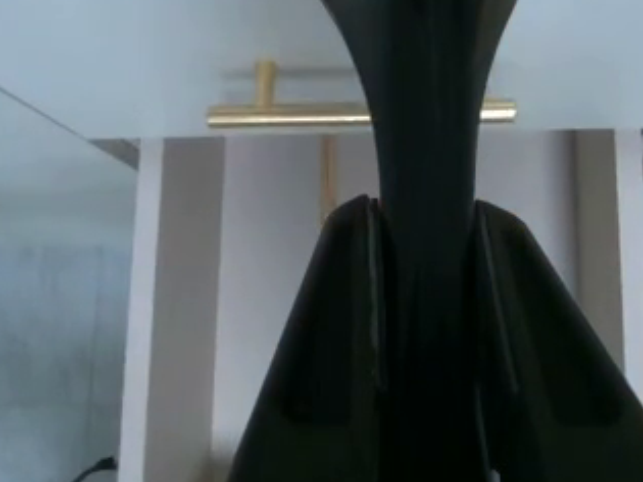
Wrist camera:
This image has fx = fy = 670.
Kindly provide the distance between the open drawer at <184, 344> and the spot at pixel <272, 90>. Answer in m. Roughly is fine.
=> 0.25 m
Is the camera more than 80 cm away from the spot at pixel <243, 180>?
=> No
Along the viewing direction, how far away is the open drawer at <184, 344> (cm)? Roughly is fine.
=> 52 cm
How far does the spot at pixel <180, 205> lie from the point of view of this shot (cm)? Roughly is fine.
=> 51 cm
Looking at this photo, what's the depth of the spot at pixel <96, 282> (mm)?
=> 1039 mm
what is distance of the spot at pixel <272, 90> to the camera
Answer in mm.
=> 335 mm
